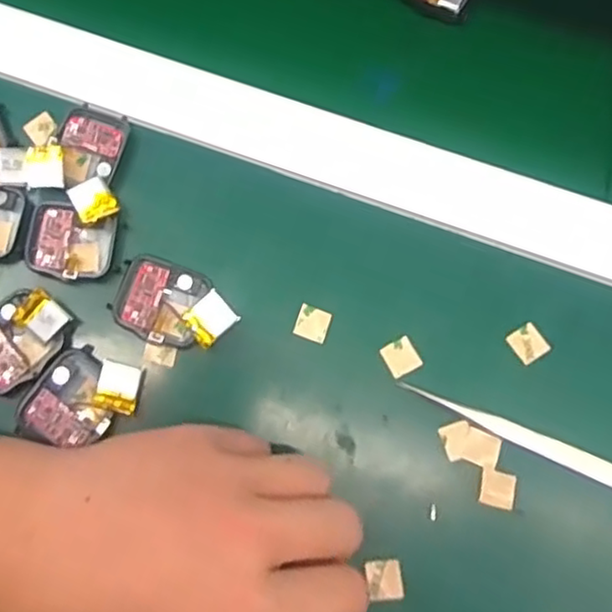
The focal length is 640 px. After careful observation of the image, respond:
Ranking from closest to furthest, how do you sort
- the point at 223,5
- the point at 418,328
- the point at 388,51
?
the point at 418,328, the point at 223,5, the point at 388,51

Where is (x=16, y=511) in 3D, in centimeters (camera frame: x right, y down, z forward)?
(-10.6, 7.4, 23.5)

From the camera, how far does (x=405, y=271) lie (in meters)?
0.374

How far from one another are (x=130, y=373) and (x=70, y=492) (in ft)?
0.214

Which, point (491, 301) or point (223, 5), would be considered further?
point (223, 5)

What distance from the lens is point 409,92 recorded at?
2.337ft

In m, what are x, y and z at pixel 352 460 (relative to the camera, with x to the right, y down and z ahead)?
(0.019, 0.069, 0.324)

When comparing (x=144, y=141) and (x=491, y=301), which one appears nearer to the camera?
(x=144, y=141)

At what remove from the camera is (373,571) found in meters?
0.321

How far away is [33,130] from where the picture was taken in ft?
1.019

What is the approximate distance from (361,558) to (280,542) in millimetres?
79

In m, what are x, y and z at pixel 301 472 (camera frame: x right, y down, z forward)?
(-0.004, 0.065, 0.281)

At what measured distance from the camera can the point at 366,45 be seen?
0.686 metres

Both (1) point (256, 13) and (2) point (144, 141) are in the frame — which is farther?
(1) point (256, 13)

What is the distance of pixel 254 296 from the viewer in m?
0.361

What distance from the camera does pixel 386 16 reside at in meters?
0.676

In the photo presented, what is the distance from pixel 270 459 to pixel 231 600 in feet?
0.174

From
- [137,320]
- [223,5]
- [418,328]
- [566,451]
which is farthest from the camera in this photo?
[223,5]

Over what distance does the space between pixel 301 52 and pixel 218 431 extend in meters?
0.513

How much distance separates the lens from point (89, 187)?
0.297m

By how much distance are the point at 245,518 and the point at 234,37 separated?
1.738 feet

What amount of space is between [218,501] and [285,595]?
3.8 centimetres

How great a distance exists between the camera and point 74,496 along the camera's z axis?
24.2 centimetres
